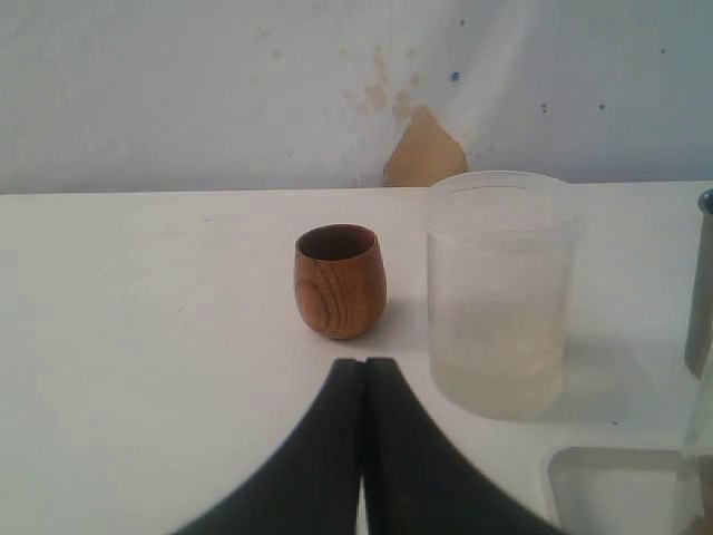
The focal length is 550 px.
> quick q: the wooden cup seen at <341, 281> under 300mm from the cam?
no
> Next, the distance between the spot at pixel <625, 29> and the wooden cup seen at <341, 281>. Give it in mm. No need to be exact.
442mm
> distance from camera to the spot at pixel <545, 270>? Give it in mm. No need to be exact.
313mm
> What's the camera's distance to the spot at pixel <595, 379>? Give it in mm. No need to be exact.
391mm
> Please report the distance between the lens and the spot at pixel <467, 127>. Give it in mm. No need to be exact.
680mm
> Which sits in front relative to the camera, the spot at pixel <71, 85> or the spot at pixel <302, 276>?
the spot at pixel <302, 276>
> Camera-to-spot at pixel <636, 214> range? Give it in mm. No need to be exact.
601mm
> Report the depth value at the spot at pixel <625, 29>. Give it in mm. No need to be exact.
598mm
